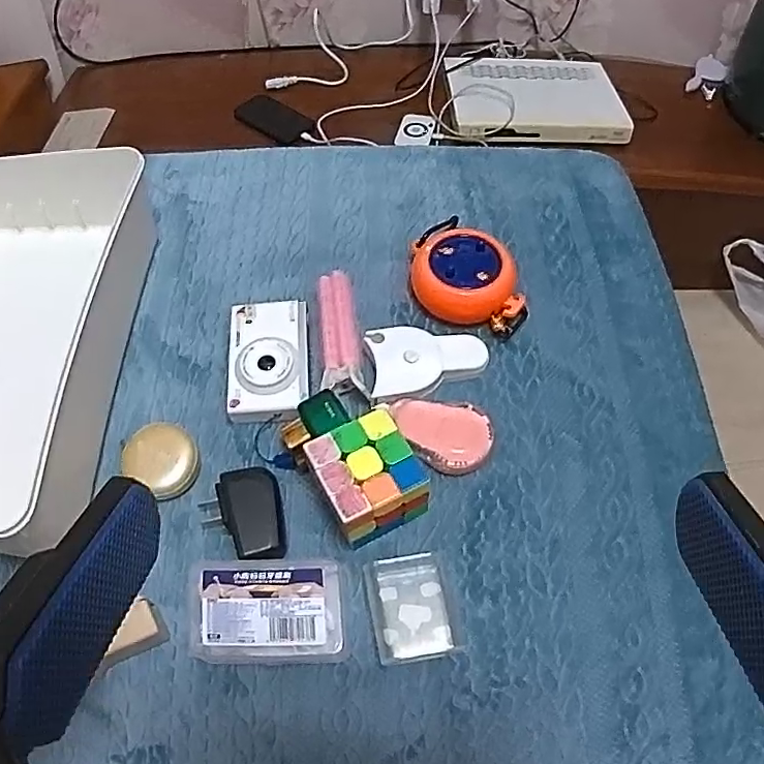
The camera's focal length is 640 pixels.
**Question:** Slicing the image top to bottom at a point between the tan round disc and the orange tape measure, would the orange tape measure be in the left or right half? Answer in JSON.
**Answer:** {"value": "right"}

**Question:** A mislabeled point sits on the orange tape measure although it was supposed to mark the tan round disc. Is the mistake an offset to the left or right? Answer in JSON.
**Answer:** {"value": "right"}

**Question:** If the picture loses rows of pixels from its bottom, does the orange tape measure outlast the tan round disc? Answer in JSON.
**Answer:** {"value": "yes"}

